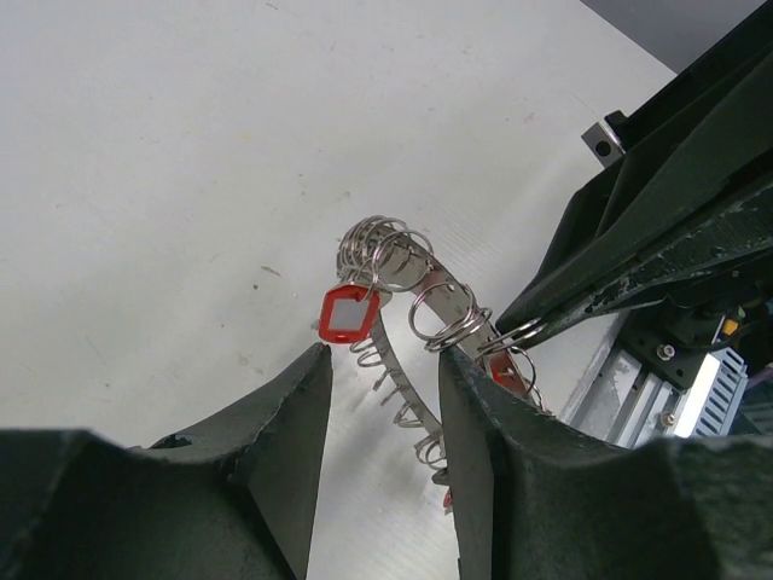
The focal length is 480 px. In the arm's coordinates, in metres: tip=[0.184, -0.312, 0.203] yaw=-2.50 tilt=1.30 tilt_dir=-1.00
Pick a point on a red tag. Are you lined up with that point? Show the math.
Red tag: at (347, 319)
Going straight down, the gripper lands at: (322, 430)
Offset right in the image ≈ -0.009 m (measured parallel to the ground, though from here the point appears right of the landing spot)
Offset up in the image ≈ 0.022 m
Image right, in the arm's axes = (cos(yaw), sin(yaw)) = (cos(-2.50), sin(-2.50)) = (-0.801, -0.598)
Image up, in the arm's axes = (-sin(yaw), cos(yaw)) = (0.598, -0.801)
Move = offset right × image right + offset up × image up = -0.009 × (-0.801, -0.598) + 0.022 × (0.598, -0.801) = (0.020, -0.012) m
Goal = tip + move = (0.184, -0.312) + (0.020, -0.012) = (0.204, -0.324) m
Distance to move = √(0.020² + (-0.012)²) = 0.023 m
Lined up (within 0.02 m)? 0.023 ≥ 0.02, so no
